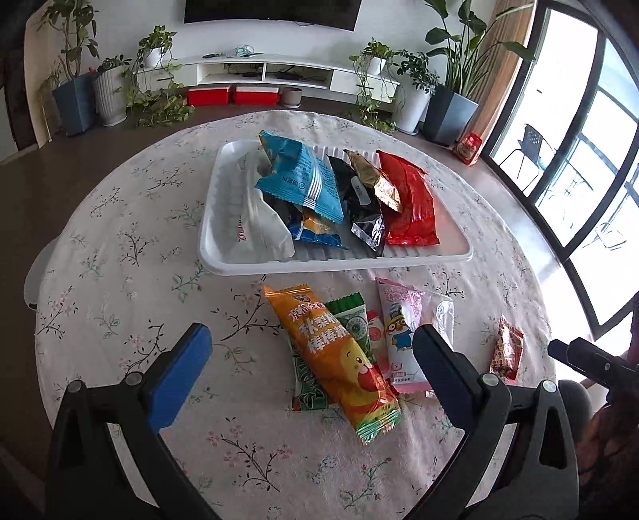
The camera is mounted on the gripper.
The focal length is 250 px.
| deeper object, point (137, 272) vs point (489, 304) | Point (489, 304) |
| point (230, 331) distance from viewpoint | 18.1 cm |
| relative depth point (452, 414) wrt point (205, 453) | -5.5 cm |
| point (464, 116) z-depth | 163.3 cm |
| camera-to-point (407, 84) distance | 152.0 cm |
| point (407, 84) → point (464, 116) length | 61.5 cm |
